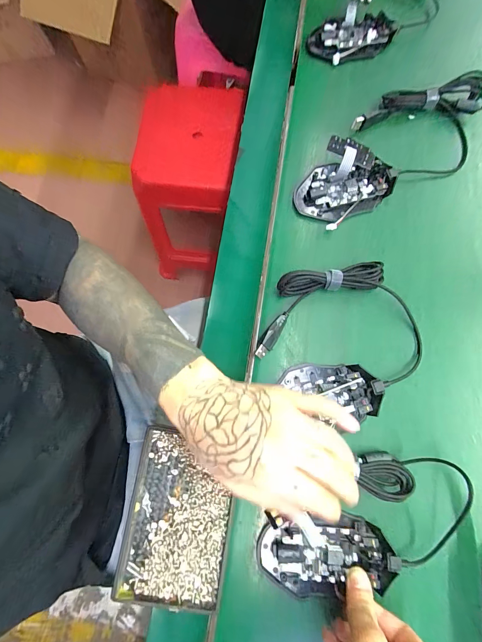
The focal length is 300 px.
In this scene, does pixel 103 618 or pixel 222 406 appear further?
pixel 103 618

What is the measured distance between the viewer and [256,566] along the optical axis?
10.55 inches

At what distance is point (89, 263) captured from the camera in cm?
28.8

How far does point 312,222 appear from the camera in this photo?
35.7cm

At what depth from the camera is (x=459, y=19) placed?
50.6cm

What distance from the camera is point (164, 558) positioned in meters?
0.250

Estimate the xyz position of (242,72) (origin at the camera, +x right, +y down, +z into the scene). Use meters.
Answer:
(0.003, -0.753, 0.914)

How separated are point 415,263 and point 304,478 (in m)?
0.280

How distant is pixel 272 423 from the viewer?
212mm

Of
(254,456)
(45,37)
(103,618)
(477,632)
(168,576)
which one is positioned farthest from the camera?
(45,37)

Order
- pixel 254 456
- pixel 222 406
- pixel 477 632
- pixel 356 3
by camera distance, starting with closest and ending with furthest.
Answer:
pixel 254 456, pixel 222 406, pixel 477 632, pixel 356 3

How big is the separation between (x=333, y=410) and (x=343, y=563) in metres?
0.147

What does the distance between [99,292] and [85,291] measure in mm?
13

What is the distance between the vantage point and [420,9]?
455mm

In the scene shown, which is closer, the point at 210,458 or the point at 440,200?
the point at 210,458

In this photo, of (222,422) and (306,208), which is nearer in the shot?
(222,422)

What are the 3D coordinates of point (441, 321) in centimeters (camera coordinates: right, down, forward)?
(22.4, 0.1, 33.5)

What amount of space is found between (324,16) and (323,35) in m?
0.039

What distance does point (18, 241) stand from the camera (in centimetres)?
24.3

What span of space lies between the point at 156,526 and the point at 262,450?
143 millimetres

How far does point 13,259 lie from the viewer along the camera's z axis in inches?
9.44

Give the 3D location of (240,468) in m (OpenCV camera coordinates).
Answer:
(-0.001, 0.102, 0.203)

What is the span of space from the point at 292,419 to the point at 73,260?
247 millimetres
